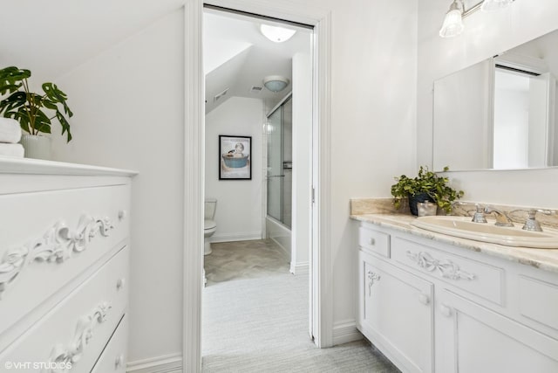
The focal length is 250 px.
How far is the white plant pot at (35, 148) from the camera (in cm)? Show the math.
Edge pixels: (20, 142), (51, 142)
Real span ~ 11.2 cm
Span in the image = 51 - 20 = 31 px
Depth = focal length * real span / span in the image = 250 * 11.2 / 31 = 90.3 cm
